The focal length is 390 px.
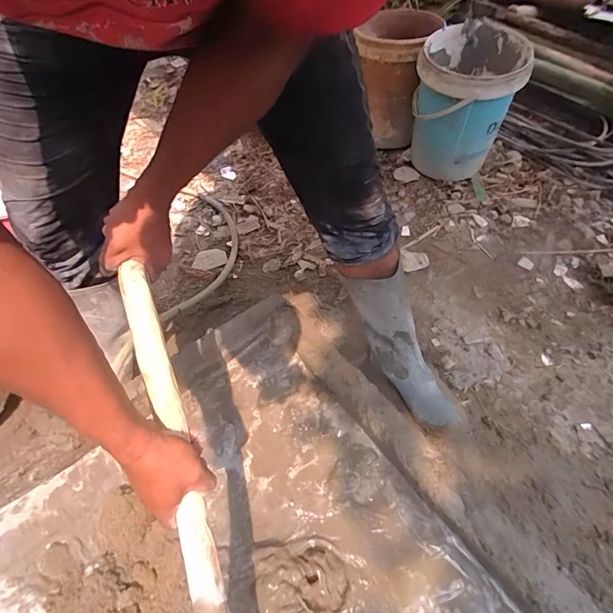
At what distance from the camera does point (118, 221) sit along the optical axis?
44.6 centimetres

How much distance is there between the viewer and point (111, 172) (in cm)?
62.6

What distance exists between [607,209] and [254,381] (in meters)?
1.214

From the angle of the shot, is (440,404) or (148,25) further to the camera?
(440,404)

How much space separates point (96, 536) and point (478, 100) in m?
1.398

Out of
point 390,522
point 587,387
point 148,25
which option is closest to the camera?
point 148,25

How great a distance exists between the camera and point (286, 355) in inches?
33.74

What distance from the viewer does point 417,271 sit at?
111.6cm

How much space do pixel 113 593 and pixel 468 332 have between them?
2.984 ft

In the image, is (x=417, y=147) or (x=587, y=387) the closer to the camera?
(x=587, y=387)

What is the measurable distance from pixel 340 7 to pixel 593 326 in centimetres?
102.0

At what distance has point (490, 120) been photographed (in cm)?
117.4

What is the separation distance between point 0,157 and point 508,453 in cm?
100.1

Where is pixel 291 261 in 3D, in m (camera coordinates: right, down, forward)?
(-0.046, -0.137, 1.193)

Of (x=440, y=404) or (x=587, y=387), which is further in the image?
(x=587, y=387)

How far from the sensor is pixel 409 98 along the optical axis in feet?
4.315

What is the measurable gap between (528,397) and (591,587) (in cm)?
34.9

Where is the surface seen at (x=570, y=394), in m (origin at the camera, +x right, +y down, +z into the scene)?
(0.612, 0.203, 0.898)

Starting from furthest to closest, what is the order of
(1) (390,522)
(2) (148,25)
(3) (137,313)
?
(1) (390,522) > (3) (137,313) > (2) (148,25)

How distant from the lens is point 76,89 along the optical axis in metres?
0.569

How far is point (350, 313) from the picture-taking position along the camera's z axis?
106.0 centimetres

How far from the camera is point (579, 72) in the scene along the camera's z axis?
1448 millimetres

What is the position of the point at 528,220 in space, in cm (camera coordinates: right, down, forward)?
(68.7, -26.5, 120.0)
